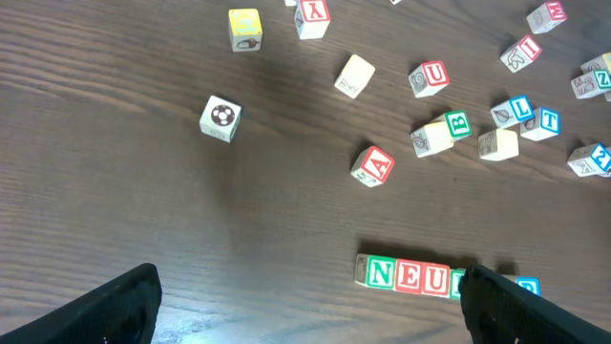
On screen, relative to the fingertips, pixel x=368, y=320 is lower.
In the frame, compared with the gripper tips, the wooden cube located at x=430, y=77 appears higher.
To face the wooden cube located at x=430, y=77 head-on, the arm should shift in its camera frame up.
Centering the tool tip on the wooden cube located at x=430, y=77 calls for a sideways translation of 14.1 cm right.
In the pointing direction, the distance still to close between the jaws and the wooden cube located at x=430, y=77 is 29.8 cm.
